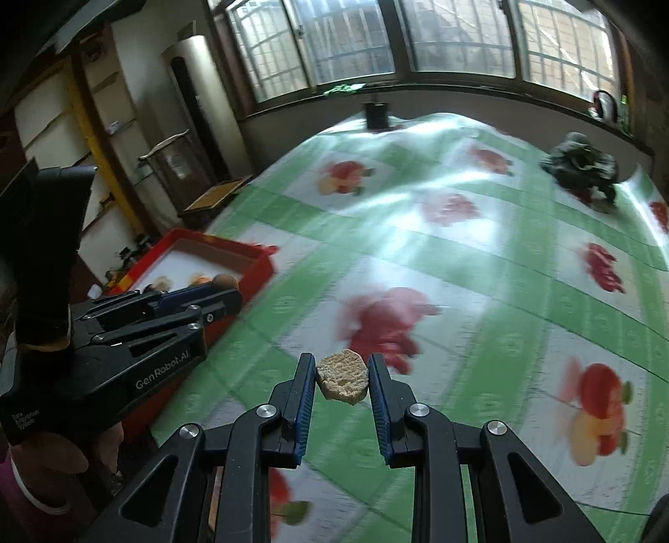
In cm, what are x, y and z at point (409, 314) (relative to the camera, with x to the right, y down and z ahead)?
(6.3, 1.5, 21.5)

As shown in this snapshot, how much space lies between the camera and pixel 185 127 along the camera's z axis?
53.01 inches

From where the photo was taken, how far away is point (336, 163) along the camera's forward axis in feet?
1.33

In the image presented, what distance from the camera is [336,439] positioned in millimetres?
158

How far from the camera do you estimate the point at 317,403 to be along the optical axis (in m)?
0.18

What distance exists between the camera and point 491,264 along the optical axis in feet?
0.75

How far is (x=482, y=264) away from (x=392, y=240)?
105mm

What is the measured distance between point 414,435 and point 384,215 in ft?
0.97

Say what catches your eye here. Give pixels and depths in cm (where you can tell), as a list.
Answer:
- green fruit-print tablecloth (460, 267): 23.6 cm
- tray (251, 267)
- pale beige rough-textured fruit slice (343, 377): 11.2 cm

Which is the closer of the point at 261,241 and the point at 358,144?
the point at 261,241

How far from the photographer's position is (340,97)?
45.76 inches

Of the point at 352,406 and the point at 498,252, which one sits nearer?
the point at 352,406

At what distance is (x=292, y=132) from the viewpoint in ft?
4.95

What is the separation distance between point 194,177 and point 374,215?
5.725ft

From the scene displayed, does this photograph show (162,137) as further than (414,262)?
Yes

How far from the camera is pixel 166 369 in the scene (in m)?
0.09

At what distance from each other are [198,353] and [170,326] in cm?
2.4

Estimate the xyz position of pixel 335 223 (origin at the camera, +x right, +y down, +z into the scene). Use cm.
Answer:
(-0.2, -9.9, 33.8)
